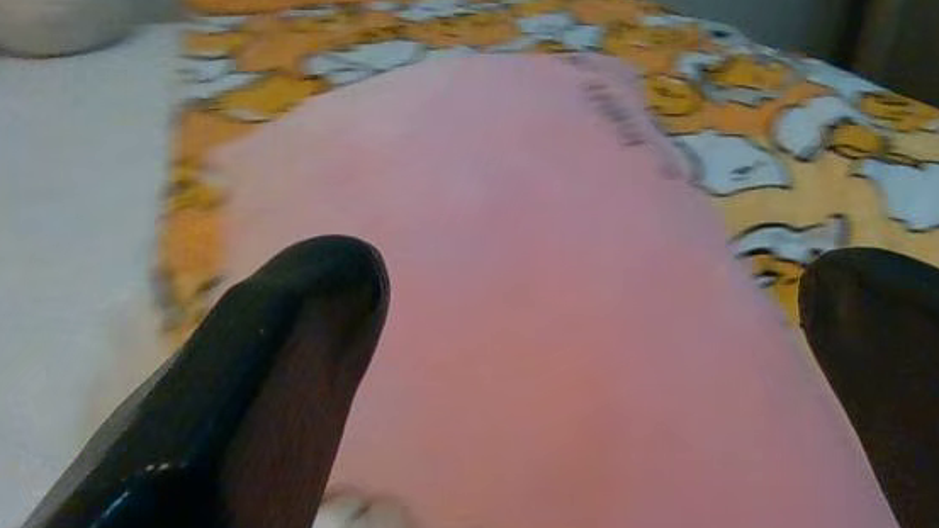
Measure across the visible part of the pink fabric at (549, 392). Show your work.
True size: about 14.9 cm
Edge pixels: (359, 488), (755, 290)
Size in pixels = sqrt((755 - 359)^2 + (488 - 290)^2) = 443 px
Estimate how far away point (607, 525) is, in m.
0.179
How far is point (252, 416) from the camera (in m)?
0.063
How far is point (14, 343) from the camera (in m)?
0.436
